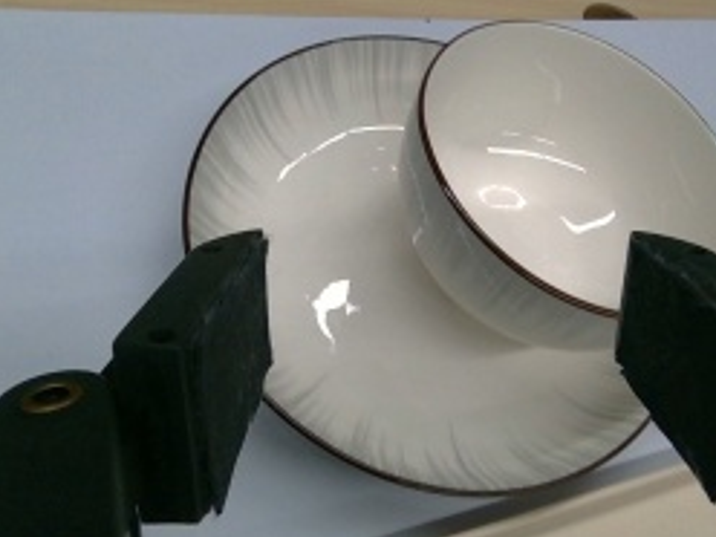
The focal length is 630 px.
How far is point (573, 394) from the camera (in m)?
0.223
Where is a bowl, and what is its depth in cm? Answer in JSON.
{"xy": [564, 154], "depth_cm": 24.4}
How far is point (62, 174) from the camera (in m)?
0.222
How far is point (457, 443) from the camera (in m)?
0.204
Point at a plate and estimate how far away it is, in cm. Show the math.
Position in the image: (466, 414)
Edge pixels: (265, 66), (504, 492)
Apparent span = sqrt((504 - 265)^2 + (492 - 66)^2) = 488 px
Real span ≈ 16.8 cm
Distance = focal length * real span / apparent span = 630 * 16.8 / 488 = 21.7 cm
